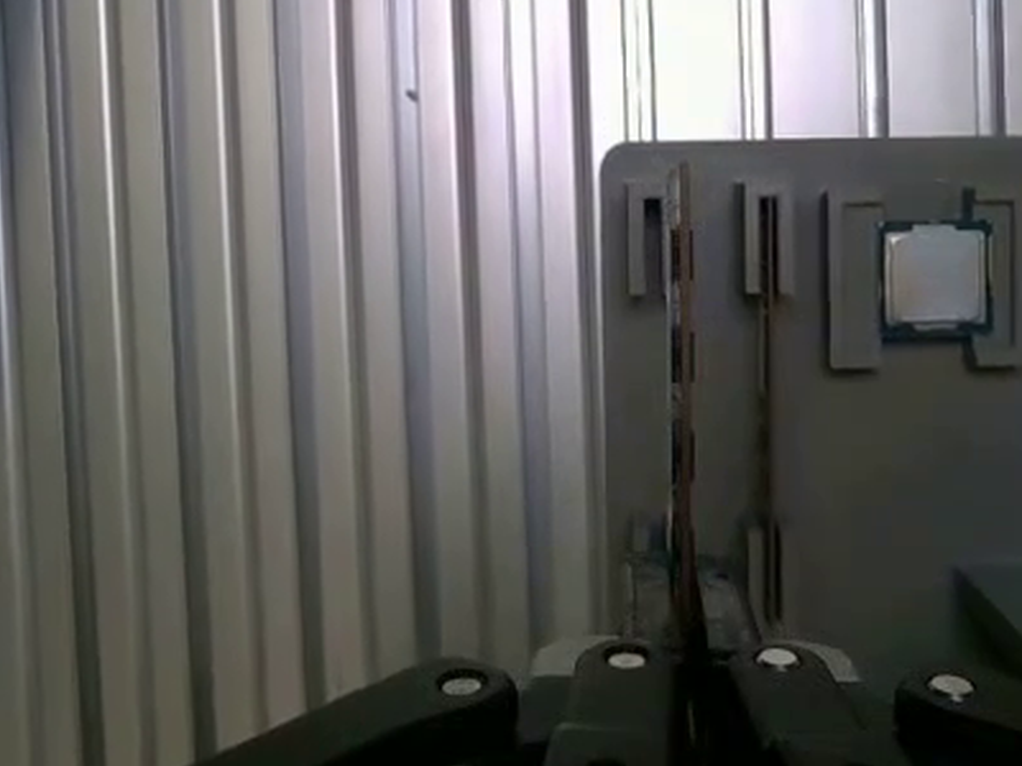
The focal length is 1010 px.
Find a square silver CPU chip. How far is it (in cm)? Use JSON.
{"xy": [938, 266], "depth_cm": 32.0}
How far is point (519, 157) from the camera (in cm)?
34.0
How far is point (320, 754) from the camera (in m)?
0.091
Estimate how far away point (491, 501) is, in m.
0.344
